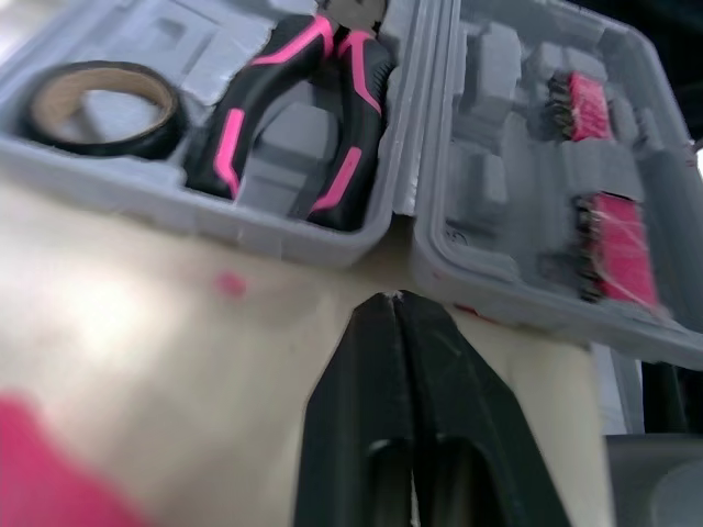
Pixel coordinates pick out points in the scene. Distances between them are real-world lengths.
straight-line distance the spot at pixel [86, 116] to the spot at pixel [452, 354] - 0.13 meters.
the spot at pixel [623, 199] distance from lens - 0.16 meters.
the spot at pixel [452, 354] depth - 0.07 meters.
